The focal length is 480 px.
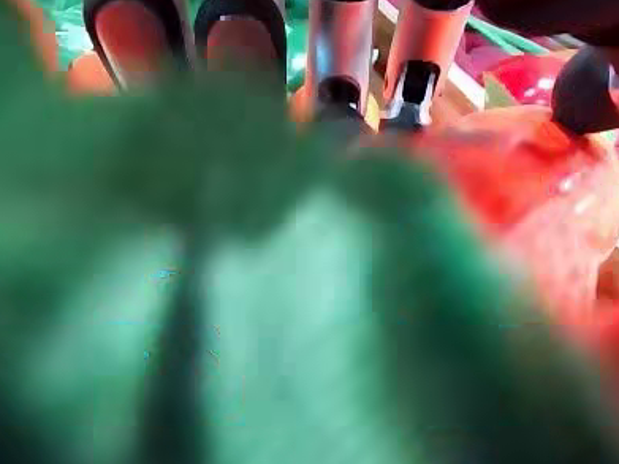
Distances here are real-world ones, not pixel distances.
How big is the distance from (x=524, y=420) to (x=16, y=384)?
0.07 m

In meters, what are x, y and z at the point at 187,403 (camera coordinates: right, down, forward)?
(-0.018, 0.025, 0.070)

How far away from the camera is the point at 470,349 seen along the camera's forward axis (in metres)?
0.07

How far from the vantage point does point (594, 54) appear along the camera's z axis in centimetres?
8.3

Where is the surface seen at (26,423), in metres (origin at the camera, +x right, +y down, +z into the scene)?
(-0.037, 0.025, 0.065)

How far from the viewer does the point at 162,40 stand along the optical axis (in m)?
0.09

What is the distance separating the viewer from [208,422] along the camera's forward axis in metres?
0.07

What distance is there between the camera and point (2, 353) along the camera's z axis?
0.228ft

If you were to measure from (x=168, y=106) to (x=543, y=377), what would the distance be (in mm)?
79

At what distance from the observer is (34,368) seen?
0.07 m

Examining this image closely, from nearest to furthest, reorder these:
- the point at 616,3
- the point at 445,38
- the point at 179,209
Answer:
the point at 616,3 < the point at 179,209 < the point at 445,38

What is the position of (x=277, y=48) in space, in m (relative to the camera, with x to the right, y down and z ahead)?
(-0.006, -0.036, 0.093)

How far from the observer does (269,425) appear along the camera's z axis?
0.07 m

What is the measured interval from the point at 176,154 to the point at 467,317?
58 millimetres

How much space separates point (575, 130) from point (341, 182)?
5.1 centimetres

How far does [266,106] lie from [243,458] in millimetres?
63

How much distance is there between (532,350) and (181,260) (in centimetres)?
5.6

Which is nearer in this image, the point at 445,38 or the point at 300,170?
the point at 300,170

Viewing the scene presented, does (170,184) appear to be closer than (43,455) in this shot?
No

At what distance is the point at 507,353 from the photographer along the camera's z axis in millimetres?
66

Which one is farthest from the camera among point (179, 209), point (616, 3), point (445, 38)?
point (445, 38)

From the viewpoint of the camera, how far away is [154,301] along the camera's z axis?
79mm
